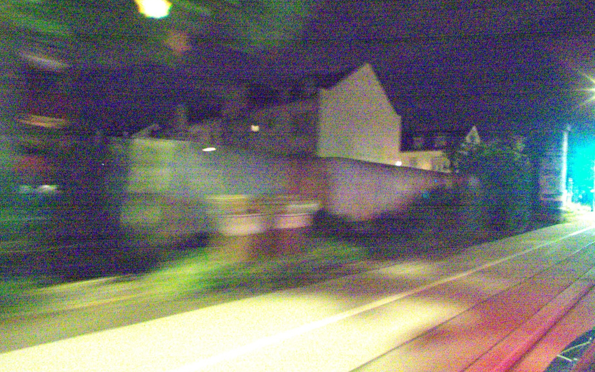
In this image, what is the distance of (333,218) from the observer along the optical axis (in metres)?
6.83

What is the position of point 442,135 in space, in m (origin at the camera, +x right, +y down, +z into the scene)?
(17.30, -5.77, 40.36)

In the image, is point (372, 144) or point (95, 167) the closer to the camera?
point (95, 167)

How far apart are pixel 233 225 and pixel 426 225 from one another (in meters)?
5.30

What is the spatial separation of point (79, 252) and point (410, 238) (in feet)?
22.1

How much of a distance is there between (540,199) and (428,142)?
2834 cm

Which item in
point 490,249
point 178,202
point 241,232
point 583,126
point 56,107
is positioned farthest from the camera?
point 583,126

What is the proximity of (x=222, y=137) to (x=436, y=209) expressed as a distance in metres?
24.6

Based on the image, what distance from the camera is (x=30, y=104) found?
1348 centimetres

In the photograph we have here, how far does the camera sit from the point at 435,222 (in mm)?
8376

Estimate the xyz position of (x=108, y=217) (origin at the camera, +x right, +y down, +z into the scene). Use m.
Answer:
(-3.83, 0.62, 6.86)

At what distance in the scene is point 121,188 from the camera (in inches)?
249

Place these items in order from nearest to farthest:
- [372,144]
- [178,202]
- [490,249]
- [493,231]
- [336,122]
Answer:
1. [178,202]
2. [490,249]
3. [493,231]
4. [336,122]
5. [372,144]

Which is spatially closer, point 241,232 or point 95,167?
point 241,232

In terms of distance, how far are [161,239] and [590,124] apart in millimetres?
44183

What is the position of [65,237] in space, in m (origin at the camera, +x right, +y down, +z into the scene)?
(-4.47, 0.95, 6.51)

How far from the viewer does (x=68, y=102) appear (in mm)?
14357

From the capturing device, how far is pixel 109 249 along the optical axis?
22.3ft

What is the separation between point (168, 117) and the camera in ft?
139

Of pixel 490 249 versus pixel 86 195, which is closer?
pixel 86 195

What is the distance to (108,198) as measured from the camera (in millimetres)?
6861

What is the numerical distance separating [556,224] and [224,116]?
24.7 m

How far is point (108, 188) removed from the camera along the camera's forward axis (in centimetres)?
687
